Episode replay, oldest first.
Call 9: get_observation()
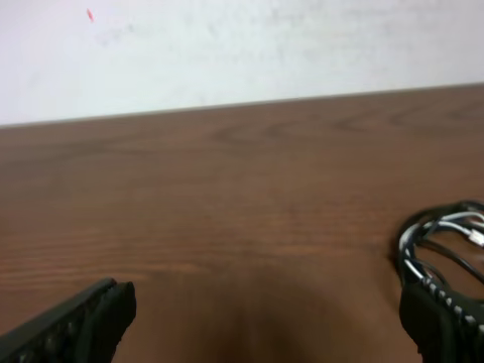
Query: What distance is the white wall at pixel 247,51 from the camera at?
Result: ~544 mm
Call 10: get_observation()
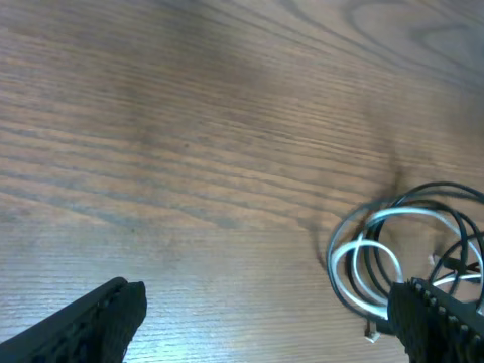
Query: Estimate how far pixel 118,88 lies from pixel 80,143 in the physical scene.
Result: ~55 mm
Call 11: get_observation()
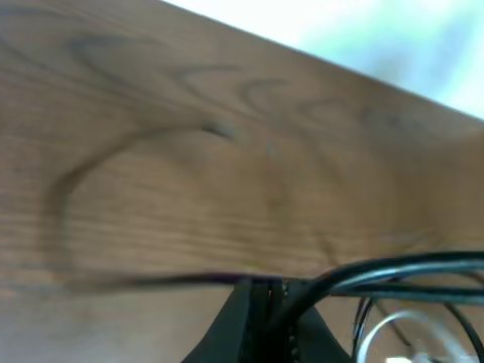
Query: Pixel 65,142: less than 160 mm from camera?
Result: no
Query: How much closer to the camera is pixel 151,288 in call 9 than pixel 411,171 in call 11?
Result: 272 mm
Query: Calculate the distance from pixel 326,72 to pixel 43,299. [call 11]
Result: ~500 mm
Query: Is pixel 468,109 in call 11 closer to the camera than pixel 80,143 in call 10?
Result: no
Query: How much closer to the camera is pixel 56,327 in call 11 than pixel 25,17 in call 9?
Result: 207 mm
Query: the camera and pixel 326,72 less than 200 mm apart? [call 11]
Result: no
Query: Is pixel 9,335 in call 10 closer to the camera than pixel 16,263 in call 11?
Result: yes
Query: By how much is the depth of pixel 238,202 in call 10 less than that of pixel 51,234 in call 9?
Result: 96 mm
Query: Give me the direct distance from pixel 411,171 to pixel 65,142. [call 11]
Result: ~564 mm
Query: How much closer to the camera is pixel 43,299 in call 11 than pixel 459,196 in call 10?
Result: 96 mm
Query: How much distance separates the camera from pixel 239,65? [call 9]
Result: ~559 mm
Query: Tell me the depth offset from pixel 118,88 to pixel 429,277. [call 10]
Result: ~88 mm
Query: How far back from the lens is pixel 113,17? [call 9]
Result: ~507 mm
